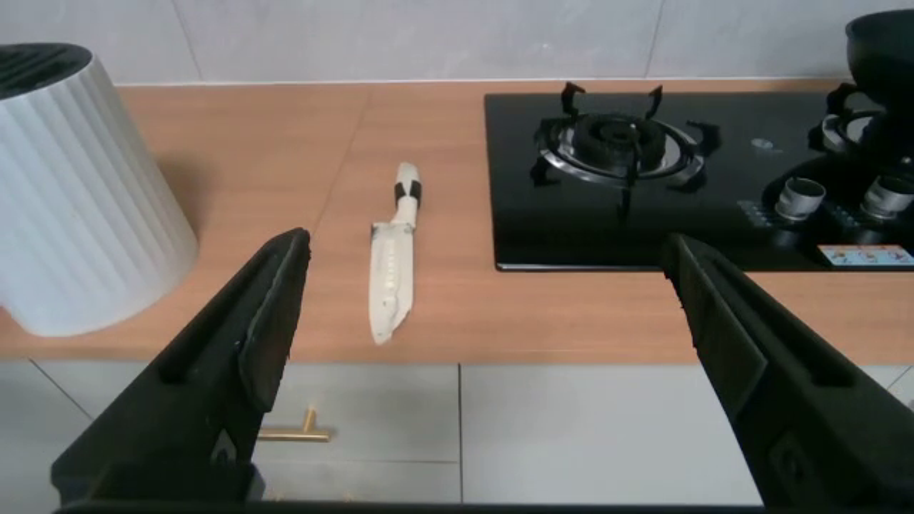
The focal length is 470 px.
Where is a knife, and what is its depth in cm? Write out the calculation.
Location: (392, 264)
Edges: (370, 251), (413, 254)
Apparent span = sqrt((413 - 370)^2 + (254 - 251)^2) = 43 px
Physical span: about 4.0 cm
Depth = focal length * physical span / apparent span = 470 * 4.0 / 43 = 43.7 cm
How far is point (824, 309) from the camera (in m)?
0.401
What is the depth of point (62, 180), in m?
0.340
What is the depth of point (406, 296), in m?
0.403
